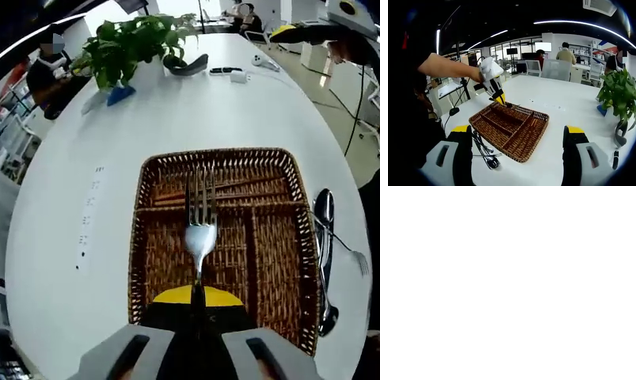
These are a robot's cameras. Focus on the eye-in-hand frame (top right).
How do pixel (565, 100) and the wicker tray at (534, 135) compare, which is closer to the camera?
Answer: The wicker tray at (534, 135)
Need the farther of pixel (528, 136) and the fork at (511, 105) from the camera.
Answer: The fork at (511, 105)
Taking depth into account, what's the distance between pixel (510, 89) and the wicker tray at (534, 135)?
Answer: 56.0cm
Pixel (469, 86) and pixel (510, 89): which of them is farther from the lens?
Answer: Pixel (469, 86)
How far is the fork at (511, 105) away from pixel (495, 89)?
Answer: 19.6cm
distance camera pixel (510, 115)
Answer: 41.9cm
